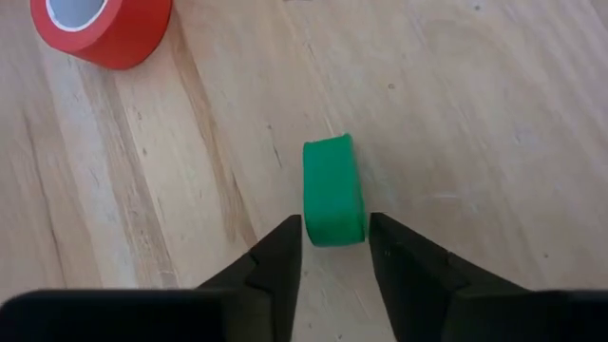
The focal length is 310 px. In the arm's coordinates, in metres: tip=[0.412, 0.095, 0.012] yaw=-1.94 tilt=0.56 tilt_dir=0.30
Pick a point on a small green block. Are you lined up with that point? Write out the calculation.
Small green block: at (333, 193)
Going straight down, the gripper lands at: (335, 225)
Error right in the image ≈ 0.002 m
Error up in the image ≈ 0.011 m
Image right, in the arm's axes = (cos(yaw), sin(yaw)) = (cos(-1.94), sin(-1.94)) = (-0.361, -0.933)
Image up, in the arm's axes = (-sin(yaw), cos(yaw)) = (0.933, -0.361)
Move = error right * image right + error up * image up = 0.002 * (-0.361, -0.933) + 0.011 * (0.933, -0.361) = (0.010, -0.006) m
New position = tip + move = (0.412, 0.095) + (0.010, -0.006) = (0.422, 0.089) m
Length of the move = sqrt(0.010^2 + (-0.006)^2) = 0.012 m
Lined up (within 0.02 m)? 0.012 < 0.02, so yes
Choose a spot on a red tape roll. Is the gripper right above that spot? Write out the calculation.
Red tape roll: at (100, 28)
Going straight down, the gripper lands at: (335, 225)
Error right in the image ≈ -0.099 m
Error up in the image ≈ 0.083 m
Image right, in the arm's axes = (cos(yaw), sin(yaw)) = (cos(-1.94), sin(-1.94)) = (-0.361, -0.933)
Image up, in the arm's axes = (-sin(yaw), cos(yaw)) = (0.933, -0.361)
Move = error right * image right + error up * image up = -0.099 * (-0.361, -0.933) + 0.083 * (0.933, -0.361) = (0.113, 0.062) m
New position = tip + move = (0.412, 0.095) + (0.113, 0.062) = (0.525, 0.157) m
Length of the move = sqrt(0.113^2 + 0.062^2) = 0.129 m
Lined up (within 0.02 m)? 0.129 >= 0.02, so no
